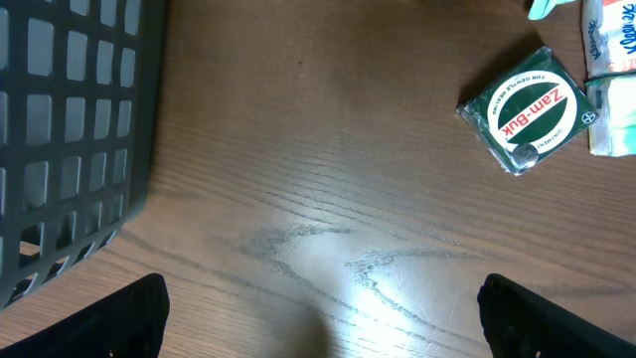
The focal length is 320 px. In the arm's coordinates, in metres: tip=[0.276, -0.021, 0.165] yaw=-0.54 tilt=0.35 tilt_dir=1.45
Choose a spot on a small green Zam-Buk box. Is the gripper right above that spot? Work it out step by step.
Small green Zam-Buk box: at (531, 110)
Spot straight below the gripper: (350, 190)
Gap right in the image: about 0.122 m
Gap up in the image: about 0.064 m
Image right, in the arm's axes = (cos(yaw), sin(yaw)) = (cos(-0.54), sin(-0.54)) = (0.858, -0.514)
Image up, in the arm's axes = (-sin(yaw), cos(yaw)) = (0.514, 0.858)
Move = gap right * image right + gap up * image up = 0.122 * (0.858, -0.514) + 0.064 * (0.514, 0.858) = (0.138, -0.008) m
New position = tip + move = (0.276, -0.021) + (0.138, -0.008) = (0.414, -0.029) m
Length of the move = sqrt(0.138^2 + (-0.008)^2) = 0.138 m
Lined up (within 0.02 m)? 0.138 >= 0.02, so no
